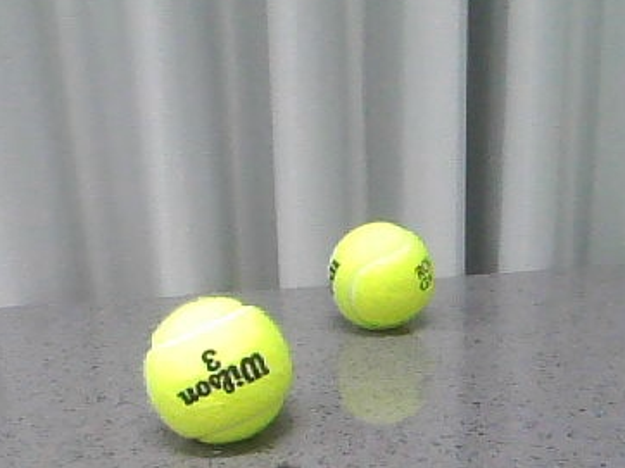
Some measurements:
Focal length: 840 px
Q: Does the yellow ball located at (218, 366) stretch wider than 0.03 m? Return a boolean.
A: true
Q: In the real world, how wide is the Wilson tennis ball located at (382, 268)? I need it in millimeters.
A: 64 mm
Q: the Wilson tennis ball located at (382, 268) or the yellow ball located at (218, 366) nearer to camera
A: the yellow ball
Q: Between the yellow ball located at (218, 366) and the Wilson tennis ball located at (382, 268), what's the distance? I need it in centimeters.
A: 18.5 cm
